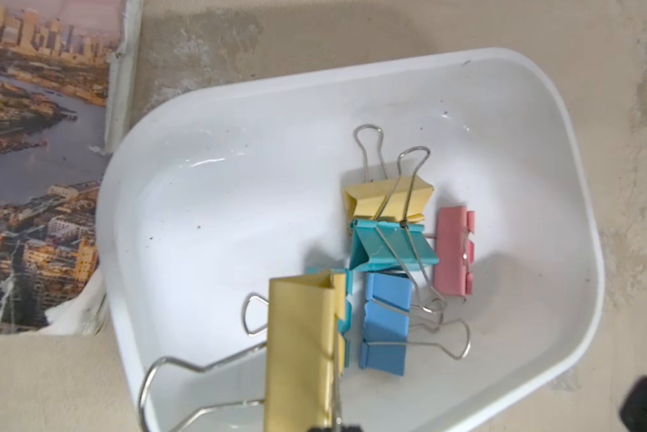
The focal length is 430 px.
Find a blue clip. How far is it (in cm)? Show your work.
Pixel: (386, 325)
Opposite edges: (381, 370), (390, 275)
Span in pixels = sqrt((390 - 381)**2 + (370 - 275)**2) = 95 px
Actual span ~ 5.0 cm
Distance from the camera = focal length * actual span / span in pixels = 430 * 5.0 / 95 = 22.6 cm
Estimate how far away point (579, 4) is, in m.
0.354
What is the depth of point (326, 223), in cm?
24.4
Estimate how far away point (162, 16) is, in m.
0.218
